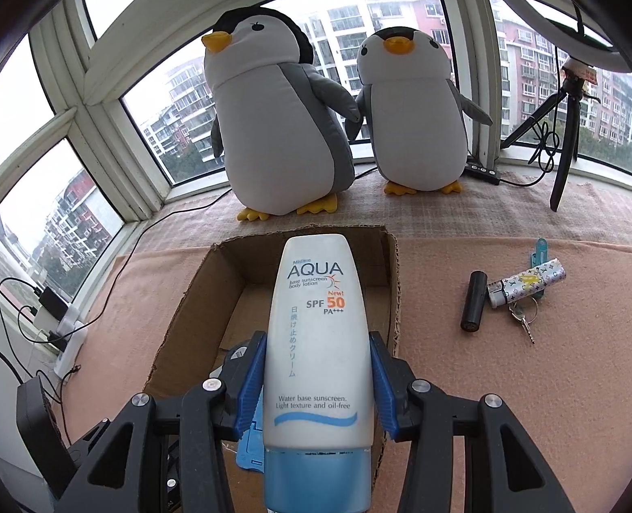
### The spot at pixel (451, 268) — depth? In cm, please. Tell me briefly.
About 21.2 cm.

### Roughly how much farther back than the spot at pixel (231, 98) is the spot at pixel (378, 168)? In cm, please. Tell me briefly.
Something like 6.3 cm.

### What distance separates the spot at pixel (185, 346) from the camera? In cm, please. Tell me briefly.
Roughly 18.4 cm from the viewpoint.

